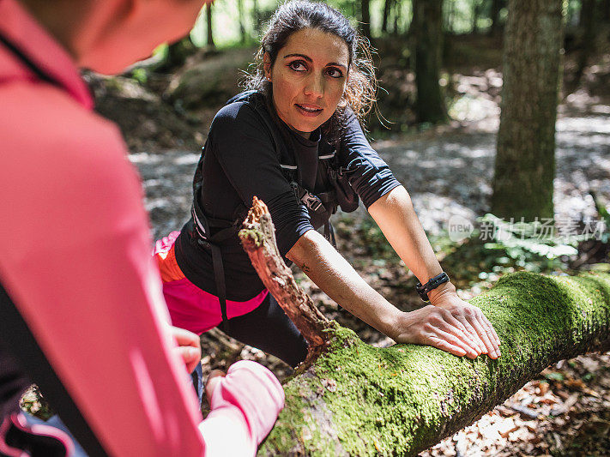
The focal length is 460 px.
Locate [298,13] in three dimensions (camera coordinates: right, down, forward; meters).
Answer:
(-0.03, -0.96, 2.03)

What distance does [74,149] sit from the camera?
582 mm

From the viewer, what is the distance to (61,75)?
65 cm

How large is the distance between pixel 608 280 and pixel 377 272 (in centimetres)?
228

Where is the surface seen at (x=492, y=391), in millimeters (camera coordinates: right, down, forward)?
(722, 627, 1770)

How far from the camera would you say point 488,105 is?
14.3 metres

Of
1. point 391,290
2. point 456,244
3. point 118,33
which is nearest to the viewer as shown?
point 118,33

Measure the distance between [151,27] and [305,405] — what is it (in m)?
1.05

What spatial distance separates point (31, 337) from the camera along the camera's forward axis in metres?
0.70

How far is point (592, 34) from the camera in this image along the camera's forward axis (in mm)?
16256

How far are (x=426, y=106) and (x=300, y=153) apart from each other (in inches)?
443

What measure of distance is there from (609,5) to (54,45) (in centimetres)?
2732

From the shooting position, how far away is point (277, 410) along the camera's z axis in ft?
4.00

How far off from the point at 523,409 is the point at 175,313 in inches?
92.4

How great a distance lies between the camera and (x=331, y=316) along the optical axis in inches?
153

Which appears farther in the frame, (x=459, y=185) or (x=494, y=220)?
(x=459, y=185)

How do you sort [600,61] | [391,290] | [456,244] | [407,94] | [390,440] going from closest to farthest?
[390,440]
[391,290]
[456,244]
[407,94]
[600,61]

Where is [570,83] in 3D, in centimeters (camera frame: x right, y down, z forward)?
(923, -504, 1604)

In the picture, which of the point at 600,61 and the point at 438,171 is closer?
the point at 438,171

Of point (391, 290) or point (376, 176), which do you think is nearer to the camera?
point (376, 176)

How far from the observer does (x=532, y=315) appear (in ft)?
6.82

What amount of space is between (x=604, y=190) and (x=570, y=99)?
401 inches

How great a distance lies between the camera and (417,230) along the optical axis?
221 cm
